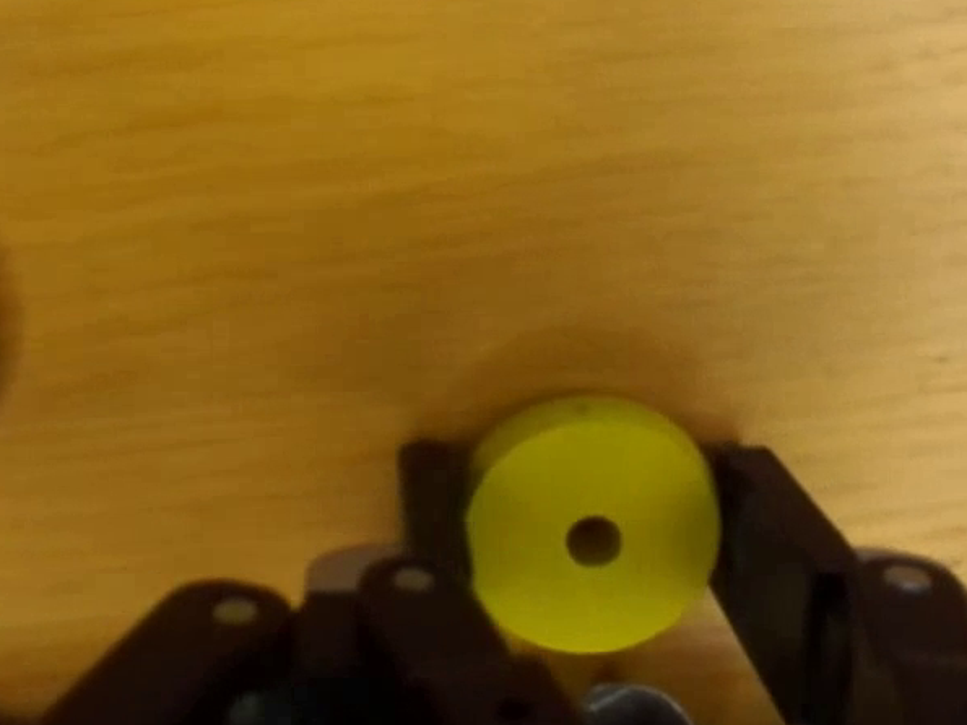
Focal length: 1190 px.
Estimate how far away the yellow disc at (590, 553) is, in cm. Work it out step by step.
True size ~ 3.7 cm
Edge pixels: (590, 395), (590, 655)
Size in pixels = 655 - 395 = 260 px
Distance = focal length * true size / size in pixels = 1190 * 3.7 / 260 = 16.9 cm
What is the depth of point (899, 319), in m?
0.169
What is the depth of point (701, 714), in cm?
18.6
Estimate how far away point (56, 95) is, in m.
0.153
